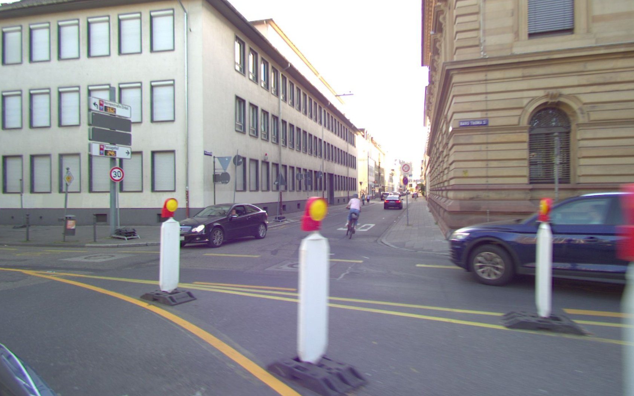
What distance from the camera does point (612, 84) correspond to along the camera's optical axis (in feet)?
36.1

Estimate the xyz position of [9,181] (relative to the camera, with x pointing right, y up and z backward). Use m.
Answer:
(-17.08, 0.91, -20.82)

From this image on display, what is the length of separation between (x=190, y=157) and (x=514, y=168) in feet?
46.9

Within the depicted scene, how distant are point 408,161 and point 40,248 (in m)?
15.7

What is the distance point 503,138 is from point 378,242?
519cm

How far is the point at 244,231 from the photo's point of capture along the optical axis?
44.5ft

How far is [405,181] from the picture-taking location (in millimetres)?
18803

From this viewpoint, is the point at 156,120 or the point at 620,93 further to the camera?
the point at 156,120

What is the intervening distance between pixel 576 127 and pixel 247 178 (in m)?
17.1

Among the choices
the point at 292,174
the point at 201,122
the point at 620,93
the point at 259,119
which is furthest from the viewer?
the point at 292,174

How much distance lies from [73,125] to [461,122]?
19.3m

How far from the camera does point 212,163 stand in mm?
19294

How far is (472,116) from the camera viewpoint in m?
12.2

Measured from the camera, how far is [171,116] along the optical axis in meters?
18.9

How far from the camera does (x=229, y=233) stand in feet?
41.7

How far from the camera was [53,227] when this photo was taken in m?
19.5

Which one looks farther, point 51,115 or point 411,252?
point 51,115

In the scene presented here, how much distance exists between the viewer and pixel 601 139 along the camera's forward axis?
36.5ft

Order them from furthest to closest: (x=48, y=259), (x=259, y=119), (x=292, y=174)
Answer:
(x=292, y=174) → (x=259, y=119) → (x=48, y=259)

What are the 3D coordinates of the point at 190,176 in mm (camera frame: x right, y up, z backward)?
(-6286, 1030, -18564)

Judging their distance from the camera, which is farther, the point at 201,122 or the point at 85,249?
the point at 201,122

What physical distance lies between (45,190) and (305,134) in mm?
20786

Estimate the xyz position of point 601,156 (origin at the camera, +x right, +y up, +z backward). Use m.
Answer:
(8.57, 1.21, -11.12)
